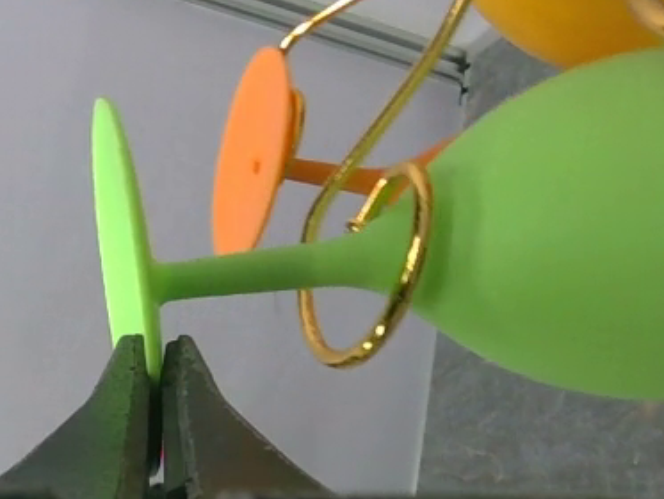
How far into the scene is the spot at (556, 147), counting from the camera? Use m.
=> 0.163
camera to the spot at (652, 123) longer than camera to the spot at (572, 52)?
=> no
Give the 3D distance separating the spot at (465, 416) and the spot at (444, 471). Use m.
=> 0.056
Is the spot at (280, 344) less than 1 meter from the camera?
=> yes
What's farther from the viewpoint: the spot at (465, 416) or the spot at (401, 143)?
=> spot at (401, 143)
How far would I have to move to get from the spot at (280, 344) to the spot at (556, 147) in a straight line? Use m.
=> 0.671
